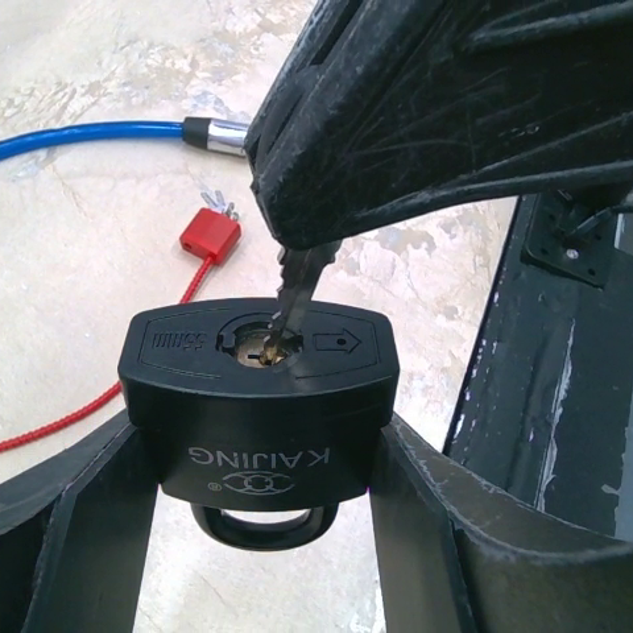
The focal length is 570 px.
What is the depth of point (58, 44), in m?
0.498
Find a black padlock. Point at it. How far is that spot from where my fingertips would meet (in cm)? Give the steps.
Where the fingertips would meet: pixel (264, 414), depth ≈ 14.8 cm
Black padlock: pixel (260, 431), depth ≈ 11.2 cm
Forward = object depth − fingertip depth = 11.2 − 14.8 = -3.6 cm
Right of the fingertips ≈ 0.1 cm
Down from the fingertips ≈ -0.2 cm
Distance = √(forward² + right² + down²) = √((-3.6)² + 0.1² + (-0.2)²) = 3.6 cm
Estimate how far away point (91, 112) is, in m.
0.463
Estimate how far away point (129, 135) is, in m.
0.453
